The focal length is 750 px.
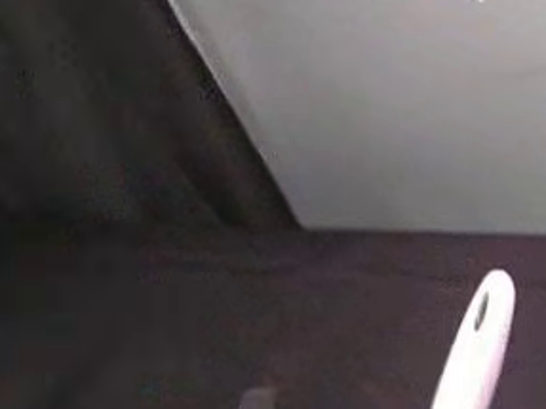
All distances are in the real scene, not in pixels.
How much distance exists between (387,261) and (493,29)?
0.341 metres

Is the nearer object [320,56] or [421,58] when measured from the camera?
[421,58]

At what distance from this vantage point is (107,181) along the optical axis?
1019 millimetres

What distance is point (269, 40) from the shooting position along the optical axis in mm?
911

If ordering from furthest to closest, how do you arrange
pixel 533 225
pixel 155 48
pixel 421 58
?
pixel 155 48 > pixel 533 225 > pixel 421 58

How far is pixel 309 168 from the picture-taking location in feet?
3.374

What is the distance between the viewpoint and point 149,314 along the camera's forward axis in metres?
0.592

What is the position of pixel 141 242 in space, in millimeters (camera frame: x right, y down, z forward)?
(-113, 32, 690)

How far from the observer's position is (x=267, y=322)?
50.8cm

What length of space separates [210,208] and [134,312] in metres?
0.472

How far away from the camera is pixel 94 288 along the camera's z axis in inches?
26.39

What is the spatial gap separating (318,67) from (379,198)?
0.204m

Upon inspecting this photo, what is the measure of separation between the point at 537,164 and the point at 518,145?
3.1 cm

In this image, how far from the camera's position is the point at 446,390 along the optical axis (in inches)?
7.22

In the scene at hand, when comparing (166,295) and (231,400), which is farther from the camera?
(166,295)

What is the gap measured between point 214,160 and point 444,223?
31.7 centimetres

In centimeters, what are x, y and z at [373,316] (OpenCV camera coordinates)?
(6.2, 6.7, 45.8)

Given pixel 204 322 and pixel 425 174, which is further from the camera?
pixel 425 174

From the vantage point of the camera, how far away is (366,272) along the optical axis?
493 mm

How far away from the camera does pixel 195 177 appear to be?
1.044m

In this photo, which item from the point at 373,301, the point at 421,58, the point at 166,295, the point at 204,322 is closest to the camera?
the point at 373,301

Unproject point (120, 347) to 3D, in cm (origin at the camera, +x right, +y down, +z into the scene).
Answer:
(-10.8, 10.2, 57.7)

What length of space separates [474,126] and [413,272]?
15.45 inches
